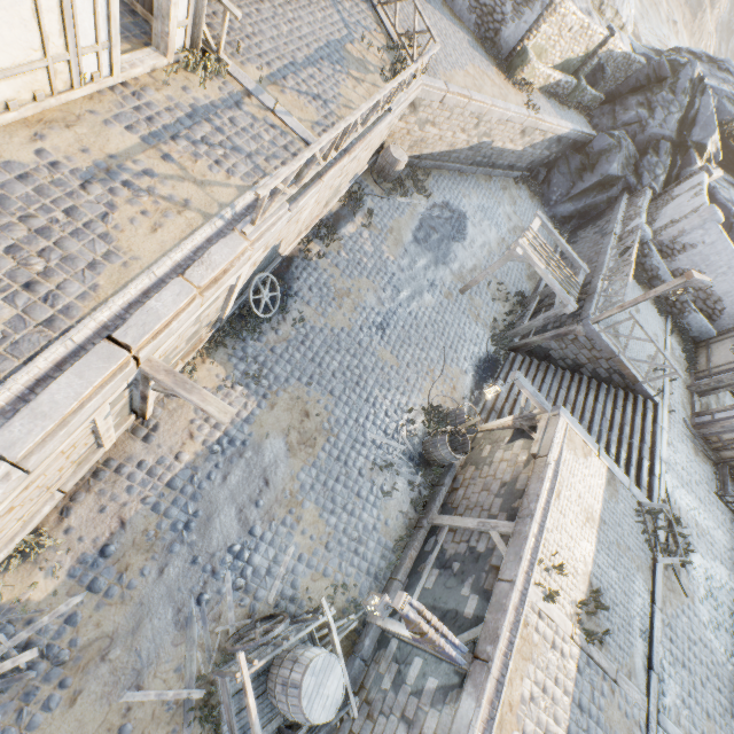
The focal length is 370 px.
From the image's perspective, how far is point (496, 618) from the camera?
6707mm

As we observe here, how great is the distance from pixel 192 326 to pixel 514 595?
26.2 feet

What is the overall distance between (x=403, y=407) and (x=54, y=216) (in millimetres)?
9032

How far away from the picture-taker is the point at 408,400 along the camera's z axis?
38.3 ft

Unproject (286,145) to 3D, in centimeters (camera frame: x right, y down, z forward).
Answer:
(-182, -499, 826)

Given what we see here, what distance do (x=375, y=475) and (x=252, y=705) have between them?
543 cm

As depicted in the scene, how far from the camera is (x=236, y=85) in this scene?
26.7 feet

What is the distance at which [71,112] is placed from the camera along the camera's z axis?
5980 millimetres

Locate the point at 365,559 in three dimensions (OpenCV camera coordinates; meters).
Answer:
(-0.04, 4.78, 9.13)

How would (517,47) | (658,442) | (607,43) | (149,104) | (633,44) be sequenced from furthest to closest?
(633,44) → (607,43) → (517,47) → (658,442) → (149,104)

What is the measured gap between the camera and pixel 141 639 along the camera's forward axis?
6.57 metres

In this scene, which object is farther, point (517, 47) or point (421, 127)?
point (517, 47)

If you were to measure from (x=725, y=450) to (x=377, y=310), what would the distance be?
13.8 m

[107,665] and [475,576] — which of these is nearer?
[107,665]

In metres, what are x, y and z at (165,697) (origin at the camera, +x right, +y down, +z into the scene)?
(-3.52, 5.79, 6.43)

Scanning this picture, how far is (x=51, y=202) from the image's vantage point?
533 centimetres

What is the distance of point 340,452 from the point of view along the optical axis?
9828mm

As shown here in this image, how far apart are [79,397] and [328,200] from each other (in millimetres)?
9730

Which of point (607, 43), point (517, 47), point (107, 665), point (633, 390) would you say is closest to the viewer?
point (107, 665)

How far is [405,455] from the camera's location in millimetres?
10844

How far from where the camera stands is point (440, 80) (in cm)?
1341

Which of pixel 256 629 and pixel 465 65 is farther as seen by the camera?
pixel 465 65

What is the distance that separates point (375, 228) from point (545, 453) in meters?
9.70
